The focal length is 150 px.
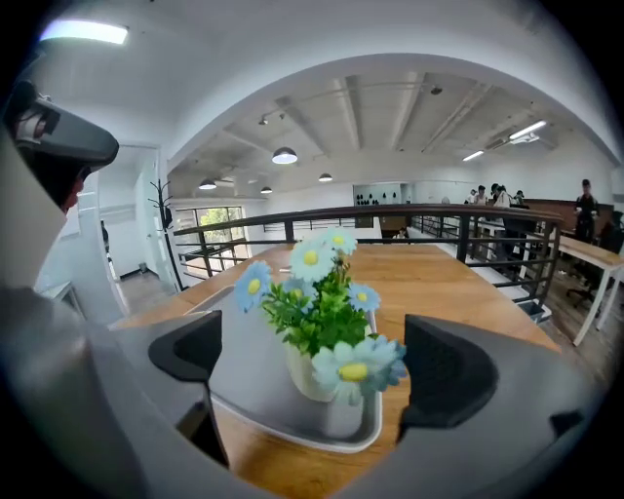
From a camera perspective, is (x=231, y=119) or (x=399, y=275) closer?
(x=399, y=275)

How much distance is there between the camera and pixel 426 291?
0.33 meters

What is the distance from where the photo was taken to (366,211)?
3.122 ft

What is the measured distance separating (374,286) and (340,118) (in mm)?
5065

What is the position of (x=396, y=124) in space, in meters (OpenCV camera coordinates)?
(2.748, -3.953, 3.585)

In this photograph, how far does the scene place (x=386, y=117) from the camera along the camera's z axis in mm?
3343

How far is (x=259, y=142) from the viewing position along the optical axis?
417.0 centimetres

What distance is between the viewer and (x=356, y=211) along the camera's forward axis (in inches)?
38.59

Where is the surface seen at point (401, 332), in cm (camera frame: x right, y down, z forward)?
(16.2, 15.8, 22.1)

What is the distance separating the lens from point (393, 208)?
34.98 inches

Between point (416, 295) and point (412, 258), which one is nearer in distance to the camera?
point (416, 295)

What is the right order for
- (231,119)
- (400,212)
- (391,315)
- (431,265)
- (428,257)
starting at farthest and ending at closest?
(231,119)
(400,212)
(428,257)
(431,265)
(391,315)

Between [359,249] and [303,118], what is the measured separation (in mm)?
4560

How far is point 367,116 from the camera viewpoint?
342.1 cm

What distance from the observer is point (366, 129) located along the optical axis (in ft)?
13.48

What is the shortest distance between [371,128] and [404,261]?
5.60 metres

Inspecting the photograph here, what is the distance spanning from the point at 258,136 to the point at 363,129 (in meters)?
3.49

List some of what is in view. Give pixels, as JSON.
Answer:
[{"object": "small white pot", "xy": [310, 381]}, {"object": "tray", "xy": [245, 385]}]
